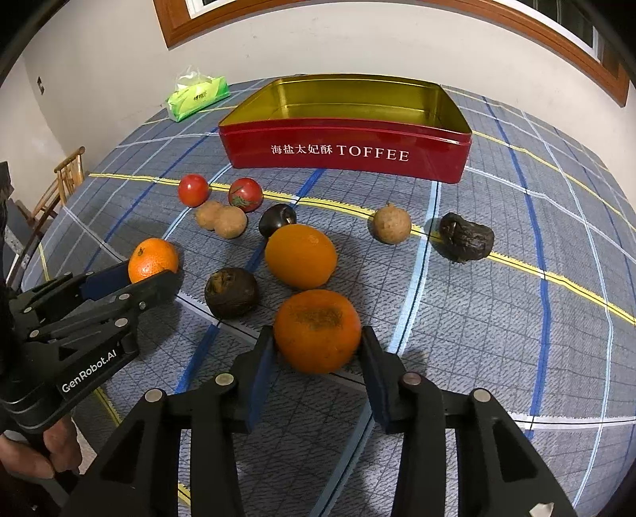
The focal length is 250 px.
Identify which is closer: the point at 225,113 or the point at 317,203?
the point at 317,203

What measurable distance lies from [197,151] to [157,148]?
0.14m

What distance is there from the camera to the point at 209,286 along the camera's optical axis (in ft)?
0.43

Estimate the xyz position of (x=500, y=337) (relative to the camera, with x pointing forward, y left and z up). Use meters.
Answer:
(0.113, -0.111, -0.040)

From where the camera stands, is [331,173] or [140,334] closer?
[140,334]

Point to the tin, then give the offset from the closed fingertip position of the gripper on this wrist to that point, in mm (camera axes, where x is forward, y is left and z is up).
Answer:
(346, 153), offset (58, -23, 134)

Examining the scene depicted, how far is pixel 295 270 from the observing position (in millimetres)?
129

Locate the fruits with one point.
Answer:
[300,255]

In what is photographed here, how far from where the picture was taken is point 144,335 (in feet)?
0.46

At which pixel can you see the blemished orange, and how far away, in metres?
(317,331), 0.101 metres

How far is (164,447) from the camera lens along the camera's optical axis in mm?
46

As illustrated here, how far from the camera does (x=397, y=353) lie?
0.12 meters

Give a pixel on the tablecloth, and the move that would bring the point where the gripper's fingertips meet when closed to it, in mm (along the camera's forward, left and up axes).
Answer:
(516, 318), offset (-13, -128, 5)

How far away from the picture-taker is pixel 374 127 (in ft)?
0.52

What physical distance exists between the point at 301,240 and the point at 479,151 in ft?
0.81

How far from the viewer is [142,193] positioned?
0.798 feet

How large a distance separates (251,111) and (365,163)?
0.16 metres

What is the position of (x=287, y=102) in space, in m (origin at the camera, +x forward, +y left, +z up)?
(0.306, 0.044, 0.254)

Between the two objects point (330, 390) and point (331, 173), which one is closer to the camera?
point (330, 390)

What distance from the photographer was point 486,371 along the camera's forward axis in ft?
0.35

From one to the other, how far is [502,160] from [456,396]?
10.92 inches
